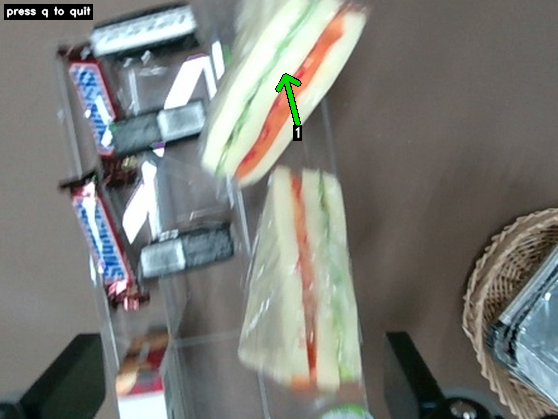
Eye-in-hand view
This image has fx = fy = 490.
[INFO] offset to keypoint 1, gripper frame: Right: 1.3 centimeters; up: 9.1 centimeters; forward: 13.7 centimeters.
